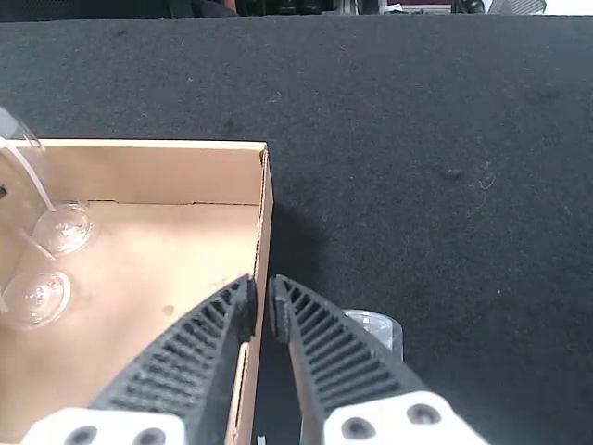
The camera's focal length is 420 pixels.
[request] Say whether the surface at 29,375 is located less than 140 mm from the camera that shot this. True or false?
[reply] False
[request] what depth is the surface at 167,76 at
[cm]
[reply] About 32 cm
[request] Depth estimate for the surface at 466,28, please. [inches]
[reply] About 13 in
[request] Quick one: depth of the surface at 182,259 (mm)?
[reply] About 249 mm
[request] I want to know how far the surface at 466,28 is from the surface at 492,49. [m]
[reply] About 0.03 m
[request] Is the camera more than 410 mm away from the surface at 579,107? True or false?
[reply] False
